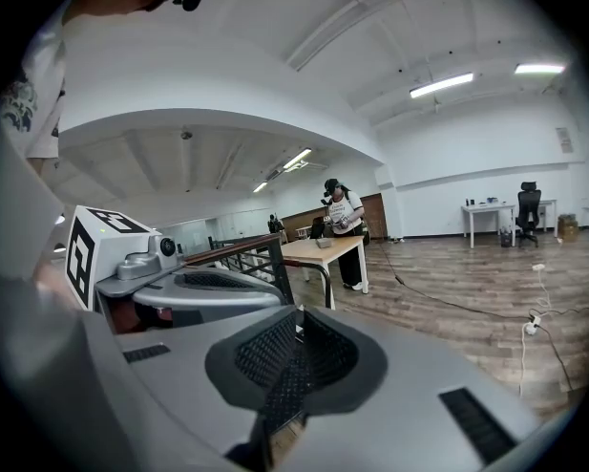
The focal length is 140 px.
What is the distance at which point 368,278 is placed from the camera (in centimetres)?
205.4

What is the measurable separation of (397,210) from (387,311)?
3.252 m

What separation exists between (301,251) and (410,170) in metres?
3.733

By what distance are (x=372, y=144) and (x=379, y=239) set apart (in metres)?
2.788

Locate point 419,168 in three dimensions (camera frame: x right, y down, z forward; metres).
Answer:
(3.139, -1.699, 2.735)

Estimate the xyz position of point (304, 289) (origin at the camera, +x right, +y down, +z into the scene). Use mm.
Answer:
(152, 869, 2229)

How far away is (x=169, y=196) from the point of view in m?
4.747

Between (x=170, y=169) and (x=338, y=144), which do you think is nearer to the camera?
(x=338, y=144)

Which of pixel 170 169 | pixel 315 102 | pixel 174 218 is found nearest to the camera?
pixel 315 102

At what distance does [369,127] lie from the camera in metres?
2.938

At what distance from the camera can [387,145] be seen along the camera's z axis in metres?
3.161

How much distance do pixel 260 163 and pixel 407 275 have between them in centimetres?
527.0

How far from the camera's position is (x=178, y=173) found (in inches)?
160.36

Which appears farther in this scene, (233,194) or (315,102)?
(233,194)

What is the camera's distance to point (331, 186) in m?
1.667

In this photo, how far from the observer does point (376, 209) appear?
4031 mm

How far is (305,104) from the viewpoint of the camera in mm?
1515

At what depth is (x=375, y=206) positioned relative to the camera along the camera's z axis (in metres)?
4.035

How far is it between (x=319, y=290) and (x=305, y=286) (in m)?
0.342

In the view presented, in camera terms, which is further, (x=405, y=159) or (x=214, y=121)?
(x=405, y=159)

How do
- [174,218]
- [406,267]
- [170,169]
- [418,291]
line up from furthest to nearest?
[174,218] → [170,169] → [406,267] → [418,291]

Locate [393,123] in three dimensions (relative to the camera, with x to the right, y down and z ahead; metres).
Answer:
(2.648, -3.014, 2.802)

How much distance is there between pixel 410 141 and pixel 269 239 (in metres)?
4.241
